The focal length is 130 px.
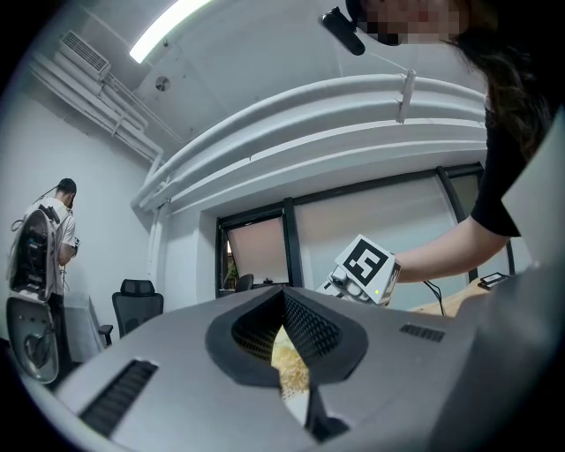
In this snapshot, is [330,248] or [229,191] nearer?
[330,248]

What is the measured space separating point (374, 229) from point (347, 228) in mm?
253

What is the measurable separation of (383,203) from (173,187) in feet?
7.06

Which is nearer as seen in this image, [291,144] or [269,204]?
[291,144]

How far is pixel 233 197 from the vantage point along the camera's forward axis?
4.062 feet

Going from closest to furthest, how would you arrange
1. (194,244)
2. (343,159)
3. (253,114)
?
(253,114)
(343,159)
(194,244)

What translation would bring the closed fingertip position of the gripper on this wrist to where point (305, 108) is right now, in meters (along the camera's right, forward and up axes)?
(0.145, 0.622, 0.846)

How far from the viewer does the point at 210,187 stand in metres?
1.32

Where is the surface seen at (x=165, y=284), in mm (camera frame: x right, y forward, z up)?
(-1589, 1357, -818)

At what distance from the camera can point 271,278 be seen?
1.46m

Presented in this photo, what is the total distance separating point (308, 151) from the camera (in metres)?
1.03

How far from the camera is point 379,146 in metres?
0.91

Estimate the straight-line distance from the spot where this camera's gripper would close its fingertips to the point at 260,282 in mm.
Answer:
1565

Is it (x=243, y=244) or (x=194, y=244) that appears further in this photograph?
(x=243, y=244)

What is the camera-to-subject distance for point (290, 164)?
112.6cm

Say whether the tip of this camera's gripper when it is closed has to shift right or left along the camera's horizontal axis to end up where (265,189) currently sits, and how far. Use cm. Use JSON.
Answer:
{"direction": "left", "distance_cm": 16.6}

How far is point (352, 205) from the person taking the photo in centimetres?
118.5

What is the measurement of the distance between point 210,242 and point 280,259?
827 millimetres

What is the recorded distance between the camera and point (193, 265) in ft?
3.94

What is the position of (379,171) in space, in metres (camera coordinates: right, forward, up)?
(0.863, 1.006, 0.475)

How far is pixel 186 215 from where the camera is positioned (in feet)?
4.82

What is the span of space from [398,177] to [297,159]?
103.9 cm

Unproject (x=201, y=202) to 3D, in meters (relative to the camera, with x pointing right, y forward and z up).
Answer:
(-0.958, 1.412, 0.254)

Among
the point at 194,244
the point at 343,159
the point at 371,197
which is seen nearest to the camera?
the point at 343,159

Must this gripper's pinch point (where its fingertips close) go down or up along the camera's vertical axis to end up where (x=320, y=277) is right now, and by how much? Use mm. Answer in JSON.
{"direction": "down", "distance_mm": 425}

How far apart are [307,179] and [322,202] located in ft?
1.09

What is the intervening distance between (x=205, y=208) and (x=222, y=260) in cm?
62.7
